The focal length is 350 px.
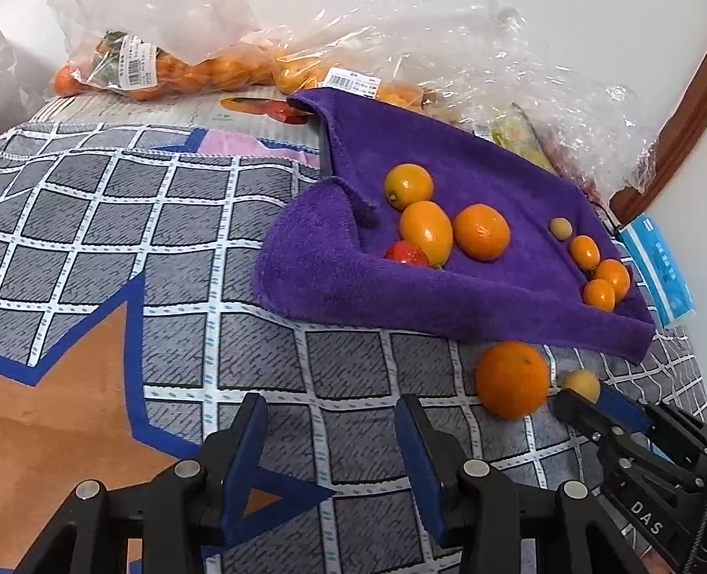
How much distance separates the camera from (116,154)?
0.181 meters

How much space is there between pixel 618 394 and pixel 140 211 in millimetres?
308

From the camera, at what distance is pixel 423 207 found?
0.657ft

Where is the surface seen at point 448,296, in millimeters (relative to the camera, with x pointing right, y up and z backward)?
(46, -4, -165)

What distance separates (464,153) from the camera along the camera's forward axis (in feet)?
1.039

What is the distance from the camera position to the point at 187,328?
132 mm

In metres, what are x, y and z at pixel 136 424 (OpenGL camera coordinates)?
(-0.081, -0.050, -0.105)

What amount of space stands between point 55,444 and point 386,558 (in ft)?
0.446

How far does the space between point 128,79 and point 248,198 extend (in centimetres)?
18.2

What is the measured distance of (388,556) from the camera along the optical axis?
0.103 meters

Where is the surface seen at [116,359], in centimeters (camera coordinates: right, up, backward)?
(-9.6, -2.8, -11.5)

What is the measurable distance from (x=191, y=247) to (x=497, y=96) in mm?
378

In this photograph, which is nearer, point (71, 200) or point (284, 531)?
point (284, 531)

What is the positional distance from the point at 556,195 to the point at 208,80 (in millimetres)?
396

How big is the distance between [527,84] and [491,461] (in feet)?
1.338

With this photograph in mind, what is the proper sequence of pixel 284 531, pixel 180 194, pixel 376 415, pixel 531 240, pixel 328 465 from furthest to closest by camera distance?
pixel 531 240
pixel 180 194
pixel 376 415
pixel 328 465
pixel 284 531

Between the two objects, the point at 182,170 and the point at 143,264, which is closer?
the point at 143,264

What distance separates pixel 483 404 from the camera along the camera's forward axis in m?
0.164

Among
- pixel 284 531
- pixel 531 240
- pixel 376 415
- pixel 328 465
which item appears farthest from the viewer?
pixel 531 240

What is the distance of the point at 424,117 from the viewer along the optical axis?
0.295m

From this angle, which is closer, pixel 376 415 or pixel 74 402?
pixel 74 402

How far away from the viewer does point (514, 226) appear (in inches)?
11.42

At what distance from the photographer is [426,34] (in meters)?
0.309
